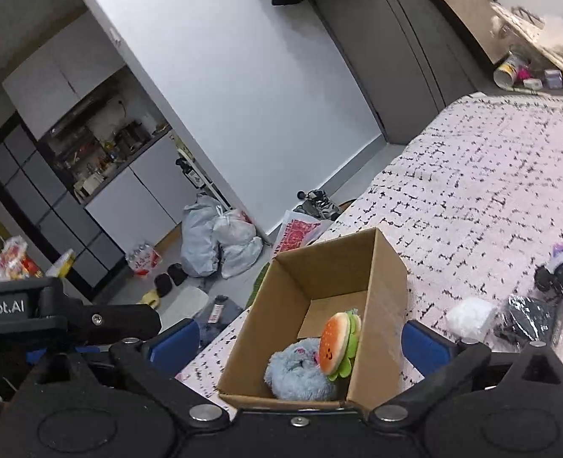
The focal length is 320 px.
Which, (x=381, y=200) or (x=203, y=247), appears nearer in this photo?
(x=381, y=200)

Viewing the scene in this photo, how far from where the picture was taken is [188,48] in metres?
1.147

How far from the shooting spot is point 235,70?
4.152 ft

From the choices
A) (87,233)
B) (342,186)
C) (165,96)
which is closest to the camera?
(165,96)

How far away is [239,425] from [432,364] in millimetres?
73

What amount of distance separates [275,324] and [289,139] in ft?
3.980

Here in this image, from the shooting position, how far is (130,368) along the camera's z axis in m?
0.070

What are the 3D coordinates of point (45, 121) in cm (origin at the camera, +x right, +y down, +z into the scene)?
(-186.8, -87.0, 187.3)

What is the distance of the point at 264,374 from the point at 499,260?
0.969 ft

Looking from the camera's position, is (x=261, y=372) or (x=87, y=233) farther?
(x=87, y=233)

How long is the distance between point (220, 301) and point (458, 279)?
123.2 cm

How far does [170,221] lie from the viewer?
2428mm

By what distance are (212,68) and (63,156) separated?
6.250 ft

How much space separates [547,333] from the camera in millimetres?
183

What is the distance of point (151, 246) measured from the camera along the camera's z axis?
2267mm

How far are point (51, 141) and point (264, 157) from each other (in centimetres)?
211.8

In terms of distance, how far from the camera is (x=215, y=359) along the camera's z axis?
0.440 meters

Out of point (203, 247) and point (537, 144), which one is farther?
point (203, 247)

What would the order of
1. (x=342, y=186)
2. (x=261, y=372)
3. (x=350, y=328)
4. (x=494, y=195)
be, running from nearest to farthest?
(x=350, y=328) → (x=261, y=372) → (x=494, y=195) → (x=342, y=186)

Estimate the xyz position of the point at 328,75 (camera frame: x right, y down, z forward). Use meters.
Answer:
(0.230, -0.786, 1.472)

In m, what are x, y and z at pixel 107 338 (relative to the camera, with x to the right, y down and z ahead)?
(-0.076, 0.046, 0.117)

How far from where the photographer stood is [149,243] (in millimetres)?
2296

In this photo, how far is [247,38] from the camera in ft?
4.086
